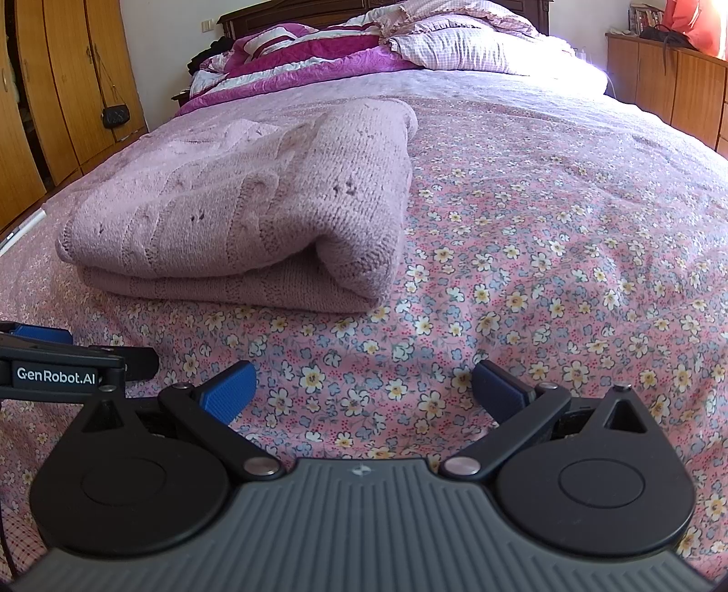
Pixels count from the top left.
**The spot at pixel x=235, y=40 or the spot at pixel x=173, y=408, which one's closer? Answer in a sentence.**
That's the spot at pixel x=173, y=408.

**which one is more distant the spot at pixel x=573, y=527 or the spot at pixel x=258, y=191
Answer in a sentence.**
The spot at pixel x=258, y=191 is deeper.

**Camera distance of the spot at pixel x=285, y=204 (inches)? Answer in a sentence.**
I'd say 5.9 inches.

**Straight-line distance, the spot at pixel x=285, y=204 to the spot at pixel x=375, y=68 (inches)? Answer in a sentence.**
That's roughly 48.5 inches.

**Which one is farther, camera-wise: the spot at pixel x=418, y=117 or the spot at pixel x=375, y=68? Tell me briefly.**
Looks like the spot at pixel x=375, y=68.

